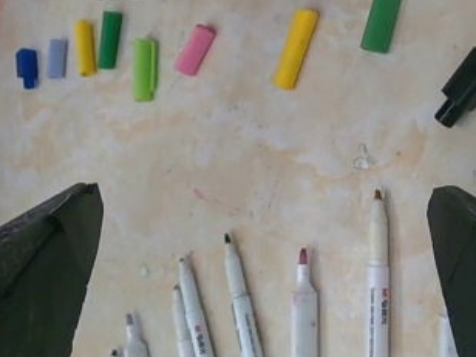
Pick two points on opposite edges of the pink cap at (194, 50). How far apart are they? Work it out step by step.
Actual span ≈ 3.2 cm
Opposite edges: (183, 74), (206, 27)
Apparent span = √((206 - 183)² + (74 - 27)²) = 52 px
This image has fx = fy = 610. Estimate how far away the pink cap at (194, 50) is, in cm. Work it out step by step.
Distance from the camera = focal length × actual span / apparent span = 610 × 3.2 / 52 = 37.5 cm
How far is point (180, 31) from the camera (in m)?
0.384
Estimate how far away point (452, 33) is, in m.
0.264
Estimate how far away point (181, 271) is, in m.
0.347
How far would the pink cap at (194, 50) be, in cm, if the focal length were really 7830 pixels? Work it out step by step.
Distance from the camera = focal length × actual span / apparent span = 7830 × 3.2 / 52 = 481.8 cm
